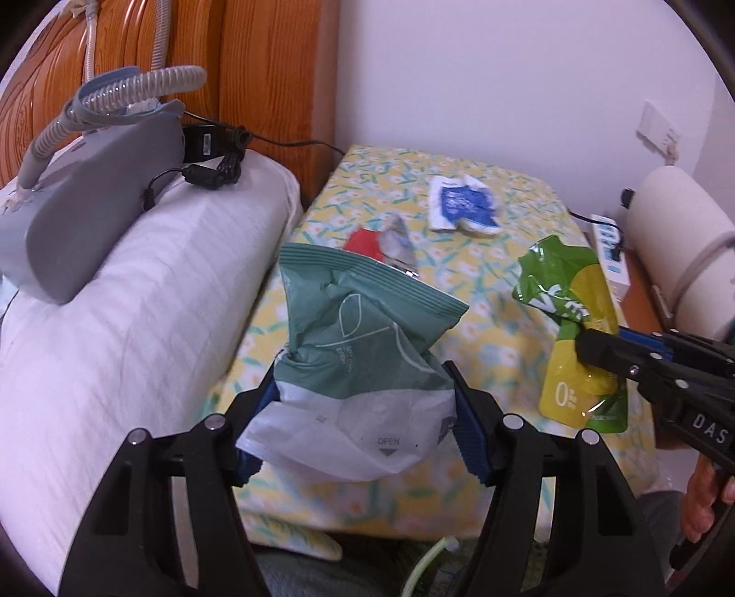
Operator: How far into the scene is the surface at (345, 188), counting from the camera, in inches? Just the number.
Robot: 13.0
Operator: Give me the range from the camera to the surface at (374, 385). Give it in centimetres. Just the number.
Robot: 8.9
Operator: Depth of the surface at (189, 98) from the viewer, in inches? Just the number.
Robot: 9.9
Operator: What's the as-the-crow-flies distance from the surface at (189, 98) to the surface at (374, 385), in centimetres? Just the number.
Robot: 40.9
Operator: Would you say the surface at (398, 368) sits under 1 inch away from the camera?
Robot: no
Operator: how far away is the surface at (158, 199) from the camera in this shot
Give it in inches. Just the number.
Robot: 8.8
